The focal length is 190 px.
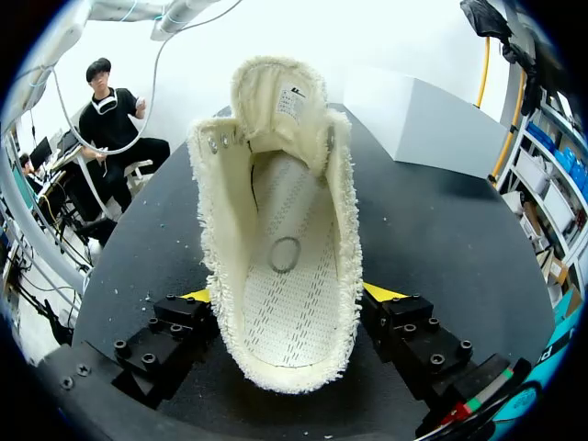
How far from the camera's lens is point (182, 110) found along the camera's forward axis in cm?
125.9

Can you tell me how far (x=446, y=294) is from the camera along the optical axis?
0.119 metres

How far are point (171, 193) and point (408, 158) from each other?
348 mm

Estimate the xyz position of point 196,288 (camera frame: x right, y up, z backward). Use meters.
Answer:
(-0.074, -0.053, -0.125)

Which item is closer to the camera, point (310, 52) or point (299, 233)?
point (299, 233)

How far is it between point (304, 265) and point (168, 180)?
22.2 centimetres

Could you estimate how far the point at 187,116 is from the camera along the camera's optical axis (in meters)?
1.305

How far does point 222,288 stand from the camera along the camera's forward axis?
80 millimetres

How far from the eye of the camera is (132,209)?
0.184 metres

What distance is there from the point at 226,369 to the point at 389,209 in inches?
8.01

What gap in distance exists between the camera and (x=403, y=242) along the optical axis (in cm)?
16.0

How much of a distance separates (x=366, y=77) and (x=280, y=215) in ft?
1.269

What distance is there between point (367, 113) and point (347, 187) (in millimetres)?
363

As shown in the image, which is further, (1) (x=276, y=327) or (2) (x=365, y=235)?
(2) (x=365, y=235)

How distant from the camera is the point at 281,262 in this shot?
0.436ft

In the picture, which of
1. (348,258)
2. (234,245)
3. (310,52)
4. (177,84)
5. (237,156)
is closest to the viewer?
(348,258)

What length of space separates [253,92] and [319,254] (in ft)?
0.410

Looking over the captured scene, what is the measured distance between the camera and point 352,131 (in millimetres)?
344

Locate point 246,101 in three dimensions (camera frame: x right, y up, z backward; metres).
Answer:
(-0.034, 0.082, -0.115)

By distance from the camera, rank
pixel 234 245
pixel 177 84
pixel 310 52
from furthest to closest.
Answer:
1. pixel 177 84
2. pixel 310 52
3. pixel 234 245

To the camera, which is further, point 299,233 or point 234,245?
point 299,233

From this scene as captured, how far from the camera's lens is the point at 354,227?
0.281 ft

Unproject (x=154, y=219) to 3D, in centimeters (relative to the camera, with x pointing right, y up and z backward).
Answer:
(-15.5, -0.1, -17.4)
